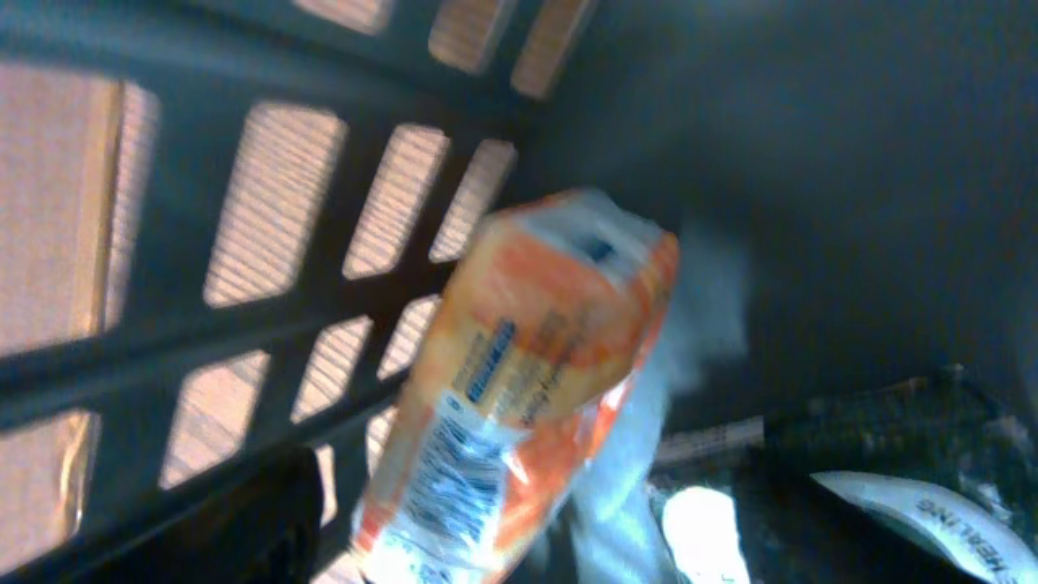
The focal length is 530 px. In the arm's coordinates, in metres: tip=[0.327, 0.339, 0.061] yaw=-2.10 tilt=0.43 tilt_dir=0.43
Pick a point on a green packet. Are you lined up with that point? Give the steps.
Green packet: at (913, 446)
Spot straight below the gripper: (517, 478)
Error right in the image: about 0.065 m
Error up in the image: about 0.010 m
Image right, in the arm's axes = (cos(yaw), sin(yaw)) = (cos(-2.10), sin(-2.10)) = (-0.505, -0.863)
Image up, in the arm's axes = (-sin(yaw), cos(yaw)) = (0.863, -0.505)
Move = error right * image right + error up * image up = 0.065 * (-0.505, -0.863) + 0.010 * (0.863, -0.505) = (-0.024, -0.061) m
New position = tip + move = (0.327, 0.339) + (-0.024, -0.061) = (0.303, 0.278) m
Length of the move = sqrt((-0.024)^2 + (-0.061)^2) = 0.066 m
Lined up (within 0.02 m)? 0.066 >= 0.02, so no
